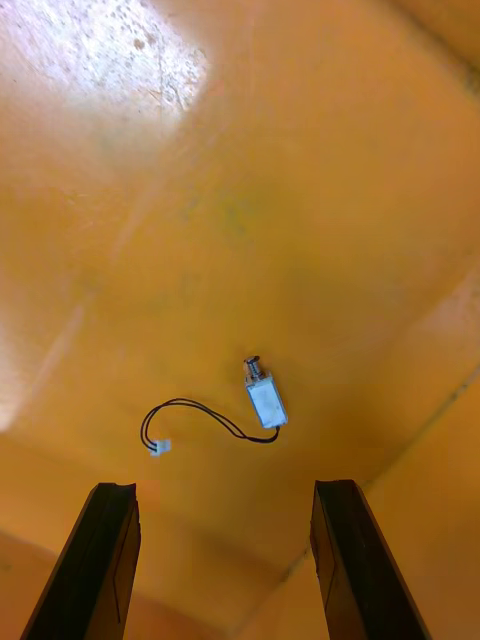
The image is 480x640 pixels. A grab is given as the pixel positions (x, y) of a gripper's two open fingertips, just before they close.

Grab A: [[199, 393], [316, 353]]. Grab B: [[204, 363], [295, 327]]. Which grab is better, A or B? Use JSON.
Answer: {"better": "A", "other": "misses"}

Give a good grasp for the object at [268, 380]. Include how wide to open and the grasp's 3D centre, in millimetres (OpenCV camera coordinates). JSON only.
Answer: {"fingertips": [[225, 403], [301, 375]], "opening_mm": 34, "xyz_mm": [14, 33, 164]}

